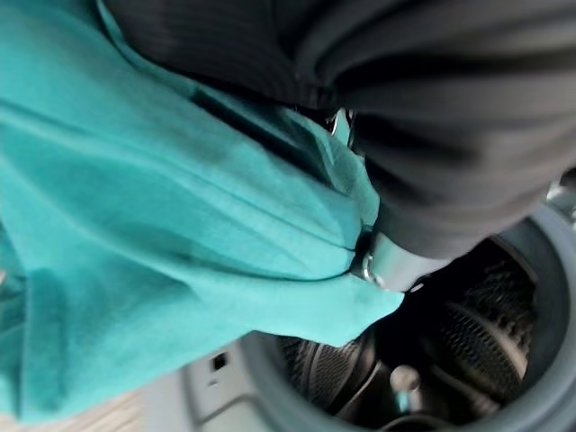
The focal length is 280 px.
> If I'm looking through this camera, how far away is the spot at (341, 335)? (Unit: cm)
About 11.5 centimetres.
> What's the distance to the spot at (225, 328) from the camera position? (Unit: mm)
The depth is 92 millimetres.
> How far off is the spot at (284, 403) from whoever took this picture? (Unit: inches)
8.8 inches from the camera.
